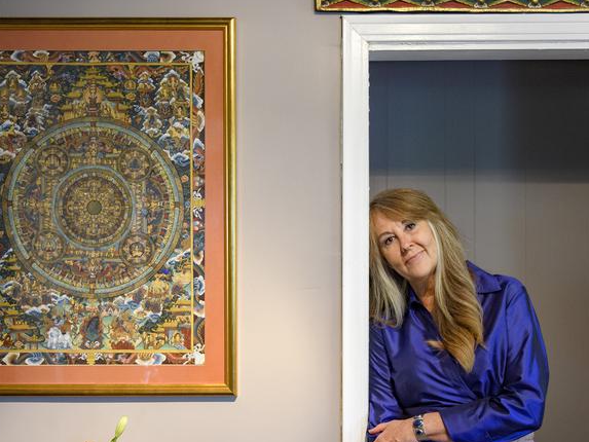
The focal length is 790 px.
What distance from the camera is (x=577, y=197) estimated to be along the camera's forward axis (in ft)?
9.28

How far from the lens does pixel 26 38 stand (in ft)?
6.55

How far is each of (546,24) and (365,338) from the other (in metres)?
0.88

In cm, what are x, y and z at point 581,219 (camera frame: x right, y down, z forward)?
(105, -1, 282)

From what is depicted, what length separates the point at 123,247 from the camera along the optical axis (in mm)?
1967

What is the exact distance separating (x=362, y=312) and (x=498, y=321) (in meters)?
0.39

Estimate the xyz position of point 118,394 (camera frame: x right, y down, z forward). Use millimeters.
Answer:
(-426, 422, 1942)

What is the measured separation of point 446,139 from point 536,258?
547 mm

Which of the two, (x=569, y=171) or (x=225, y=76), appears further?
(x=569, y=171)

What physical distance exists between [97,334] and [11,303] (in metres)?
0.22

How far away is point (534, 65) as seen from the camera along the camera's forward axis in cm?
285

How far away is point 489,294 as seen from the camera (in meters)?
2.08

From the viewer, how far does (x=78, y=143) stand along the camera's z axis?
6.51 feet

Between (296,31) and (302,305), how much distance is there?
67 centimetres

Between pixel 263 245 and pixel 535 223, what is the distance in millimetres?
1306

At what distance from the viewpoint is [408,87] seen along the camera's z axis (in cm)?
289

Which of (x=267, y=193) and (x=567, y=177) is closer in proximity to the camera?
(x=267, y=193)

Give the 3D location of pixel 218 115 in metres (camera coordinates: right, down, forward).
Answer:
(-0.18, -0.26, 1.95)

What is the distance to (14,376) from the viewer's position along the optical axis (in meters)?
1.98

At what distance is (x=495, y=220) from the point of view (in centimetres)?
285

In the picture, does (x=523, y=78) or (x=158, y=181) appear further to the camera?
(x=523, y=78)
